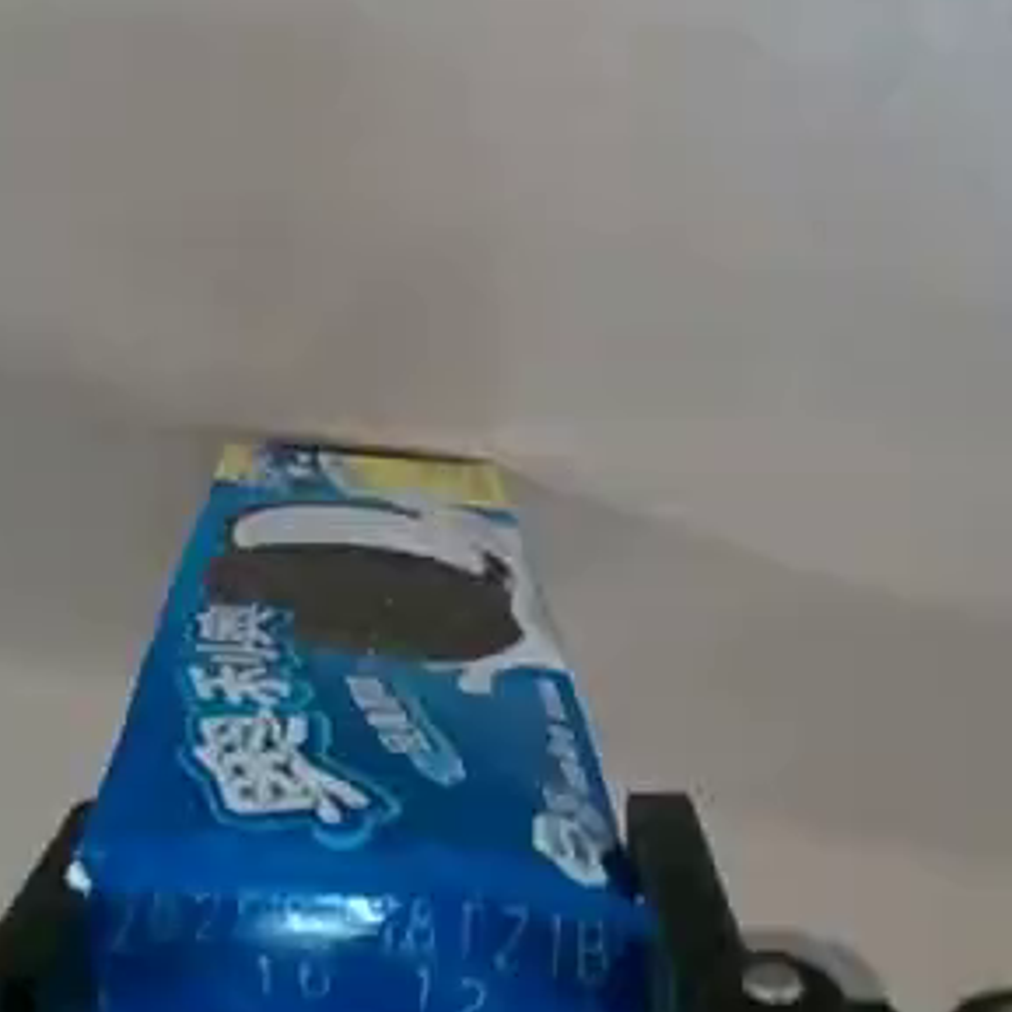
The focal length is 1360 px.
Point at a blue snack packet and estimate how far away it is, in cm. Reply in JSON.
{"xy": [372, 922], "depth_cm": 12.7}
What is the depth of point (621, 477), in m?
0.306
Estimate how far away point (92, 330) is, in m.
0.298
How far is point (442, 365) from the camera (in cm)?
30.0
